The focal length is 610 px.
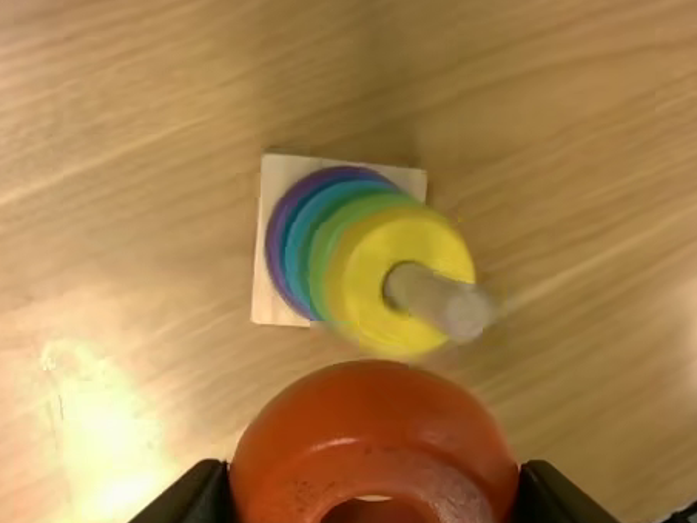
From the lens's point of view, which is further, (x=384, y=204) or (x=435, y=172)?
(x=435, y=172)

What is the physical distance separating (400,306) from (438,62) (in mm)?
179

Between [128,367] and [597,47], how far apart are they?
1.022 feet

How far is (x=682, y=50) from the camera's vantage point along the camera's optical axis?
35.5 centimetres

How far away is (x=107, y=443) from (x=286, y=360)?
10.2 cm

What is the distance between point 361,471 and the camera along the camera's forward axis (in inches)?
3.10

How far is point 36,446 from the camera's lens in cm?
30.6

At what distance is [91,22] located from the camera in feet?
0.951

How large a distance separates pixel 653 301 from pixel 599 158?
0.098 metres

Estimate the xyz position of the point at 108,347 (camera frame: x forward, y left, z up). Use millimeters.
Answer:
(308, 122, -44)

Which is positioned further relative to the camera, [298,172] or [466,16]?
[466,16]

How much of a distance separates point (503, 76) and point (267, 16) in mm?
130

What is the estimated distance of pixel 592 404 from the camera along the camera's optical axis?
0.369 metres

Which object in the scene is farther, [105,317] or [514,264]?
[514,264]

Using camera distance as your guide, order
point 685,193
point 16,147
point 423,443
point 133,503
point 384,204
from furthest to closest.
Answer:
point 685,193
point 133,503
point 16,147
point 384,204
point 423,443

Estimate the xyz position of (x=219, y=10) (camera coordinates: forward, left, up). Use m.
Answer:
(0.301, 0.062, 0.122)

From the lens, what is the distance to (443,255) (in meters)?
0.199

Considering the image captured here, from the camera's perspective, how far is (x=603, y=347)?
0.366 m

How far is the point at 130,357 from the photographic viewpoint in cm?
31.0

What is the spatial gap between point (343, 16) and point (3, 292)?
0.710 feet

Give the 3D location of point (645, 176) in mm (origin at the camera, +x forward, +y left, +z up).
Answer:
(359, -178, 51)

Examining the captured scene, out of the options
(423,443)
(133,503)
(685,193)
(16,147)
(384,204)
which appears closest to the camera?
(423,443)

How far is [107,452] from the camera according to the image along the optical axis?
31.3 cm
